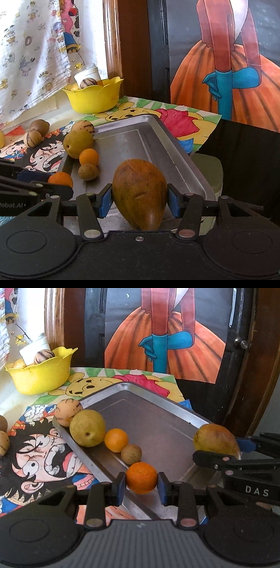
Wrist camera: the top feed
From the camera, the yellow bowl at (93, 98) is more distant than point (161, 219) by 13.8 in.
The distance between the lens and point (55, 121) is 19.6 in.
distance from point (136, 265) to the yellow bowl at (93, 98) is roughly 18.7 in
